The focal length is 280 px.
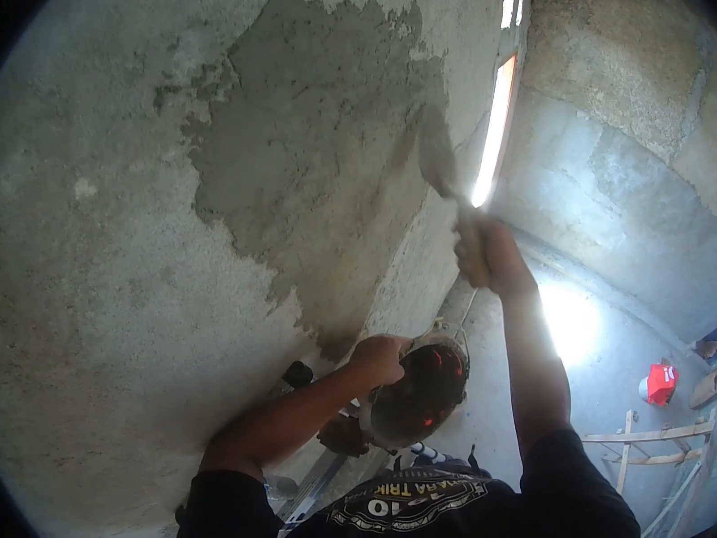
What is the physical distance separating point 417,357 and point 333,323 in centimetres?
29.4

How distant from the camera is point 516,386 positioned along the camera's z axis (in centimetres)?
33.7

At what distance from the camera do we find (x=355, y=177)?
0.344 meters

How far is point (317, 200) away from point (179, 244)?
16.5cm

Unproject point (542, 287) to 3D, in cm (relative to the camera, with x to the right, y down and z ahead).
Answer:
(178.4, 17.3, 225.1)

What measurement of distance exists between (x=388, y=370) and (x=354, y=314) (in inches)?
7.11

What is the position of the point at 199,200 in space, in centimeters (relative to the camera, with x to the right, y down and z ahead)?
(-12.0, -5.2, 17.8)

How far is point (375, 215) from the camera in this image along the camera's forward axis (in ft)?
1.458

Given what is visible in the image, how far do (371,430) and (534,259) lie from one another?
2.584 meters

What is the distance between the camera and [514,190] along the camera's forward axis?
2.250 meters

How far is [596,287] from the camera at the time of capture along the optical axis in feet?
6.341

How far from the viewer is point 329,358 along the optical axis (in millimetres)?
588

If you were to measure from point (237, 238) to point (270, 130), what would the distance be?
98mm

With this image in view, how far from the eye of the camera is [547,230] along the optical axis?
221.0 centimetres

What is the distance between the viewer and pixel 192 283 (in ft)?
0.668

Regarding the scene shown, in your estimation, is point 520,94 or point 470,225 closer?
point 470,225

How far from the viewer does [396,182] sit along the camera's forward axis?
455 mm

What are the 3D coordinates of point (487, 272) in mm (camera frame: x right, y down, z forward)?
(176, 4, 348)

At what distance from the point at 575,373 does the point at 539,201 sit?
1627mm
